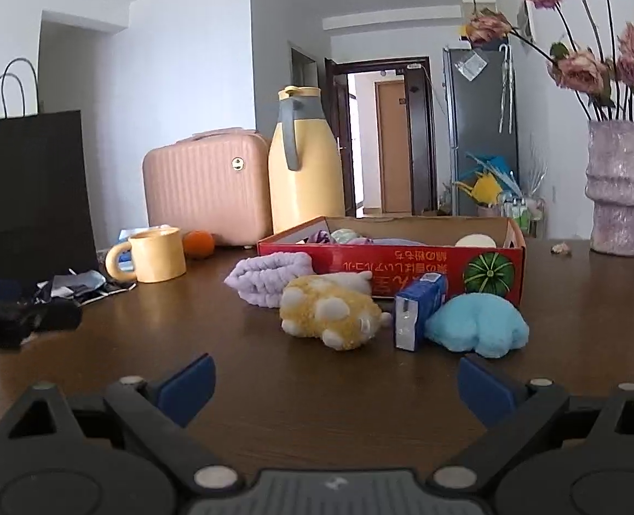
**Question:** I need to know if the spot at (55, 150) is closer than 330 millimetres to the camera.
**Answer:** no

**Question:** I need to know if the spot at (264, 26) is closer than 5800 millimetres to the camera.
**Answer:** yes

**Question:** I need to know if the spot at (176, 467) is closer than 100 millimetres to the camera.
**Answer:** yes

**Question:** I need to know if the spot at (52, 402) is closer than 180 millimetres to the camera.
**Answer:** yes

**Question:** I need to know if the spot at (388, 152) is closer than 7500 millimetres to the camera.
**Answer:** yes

